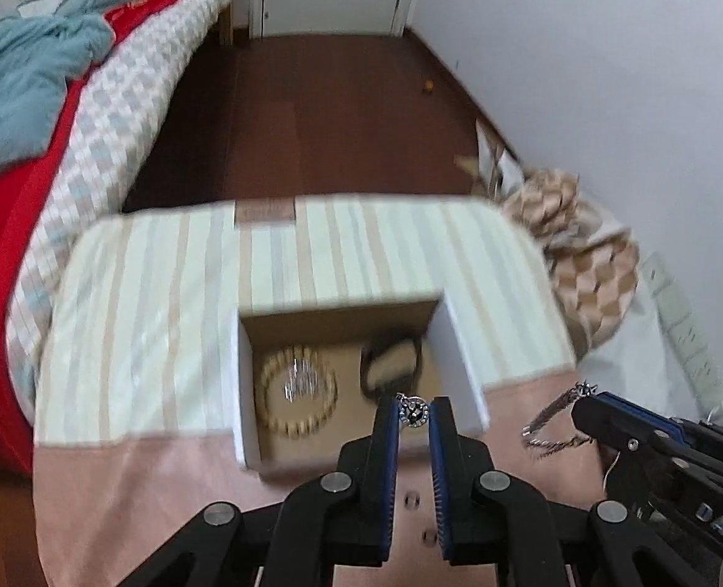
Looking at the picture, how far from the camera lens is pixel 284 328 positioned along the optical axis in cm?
32.3

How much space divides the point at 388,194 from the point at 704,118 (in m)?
0.925

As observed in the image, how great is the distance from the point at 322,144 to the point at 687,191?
1128 mm

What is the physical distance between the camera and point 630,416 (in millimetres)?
134

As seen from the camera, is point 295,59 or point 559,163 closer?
point 559,163

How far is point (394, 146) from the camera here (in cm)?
130.8

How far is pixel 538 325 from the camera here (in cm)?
39.5

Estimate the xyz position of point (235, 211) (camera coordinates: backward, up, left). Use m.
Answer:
(-0.439, 0.099, 0.155)

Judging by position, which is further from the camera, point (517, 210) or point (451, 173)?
point (451, 173)

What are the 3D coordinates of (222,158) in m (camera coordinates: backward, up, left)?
(-1.184, 0.458, 0.484)

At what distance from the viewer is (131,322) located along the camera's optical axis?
0.348 m

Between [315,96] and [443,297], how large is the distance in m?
1.436

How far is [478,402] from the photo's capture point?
0.878ft

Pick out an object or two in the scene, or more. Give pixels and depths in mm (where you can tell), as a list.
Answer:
- black watch [391, 368]
- wooden bead bracelet [298, 396]
- white box [252, 383]
- tabletop [173, 495]: 265 mm
- small round pendant [413, 414]: 132 mm

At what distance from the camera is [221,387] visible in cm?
32.6

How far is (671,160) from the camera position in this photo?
1.998 ft

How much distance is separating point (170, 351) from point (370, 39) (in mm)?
2243

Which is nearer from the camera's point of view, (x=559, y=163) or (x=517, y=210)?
(x=517, y=210)
